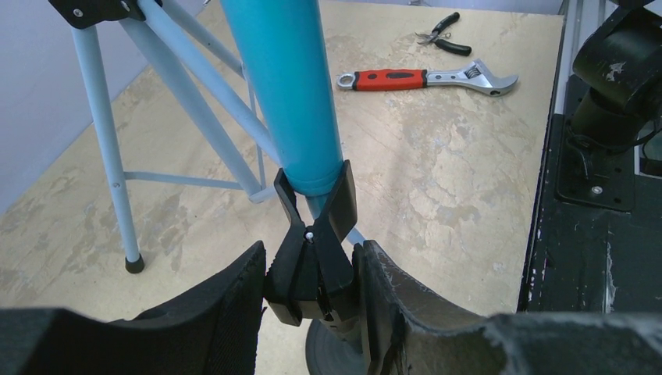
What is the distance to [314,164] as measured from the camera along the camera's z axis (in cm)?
14.6

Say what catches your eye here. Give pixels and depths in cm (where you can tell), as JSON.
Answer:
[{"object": "mic stand clip", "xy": [311, 230]}, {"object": "microphone", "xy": [286, 86], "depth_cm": 11.9}]

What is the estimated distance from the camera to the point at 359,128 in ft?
1.547

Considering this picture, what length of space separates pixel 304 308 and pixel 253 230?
0.299m

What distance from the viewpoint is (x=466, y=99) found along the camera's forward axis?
1.527 feet

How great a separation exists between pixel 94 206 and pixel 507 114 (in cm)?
58.9

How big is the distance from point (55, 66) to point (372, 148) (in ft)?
1.771

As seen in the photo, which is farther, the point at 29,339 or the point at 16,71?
the point at 16,71

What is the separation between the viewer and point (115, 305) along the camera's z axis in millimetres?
390

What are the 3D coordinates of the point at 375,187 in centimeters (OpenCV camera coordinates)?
(4.9, -0.3, 41.5)

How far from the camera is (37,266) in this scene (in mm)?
441

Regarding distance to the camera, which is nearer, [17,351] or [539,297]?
[17,351]

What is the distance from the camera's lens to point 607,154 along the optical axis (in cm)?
36.8

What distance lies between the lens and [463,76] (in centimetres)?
47.5

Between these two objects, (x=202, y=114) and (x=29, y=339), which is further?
(x=202, y=114)

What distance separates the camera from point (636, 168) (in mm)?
361

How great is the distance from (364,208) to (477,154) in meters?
0.157

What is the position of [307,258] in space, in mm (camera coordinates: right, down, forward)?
(-11, 27, 134)
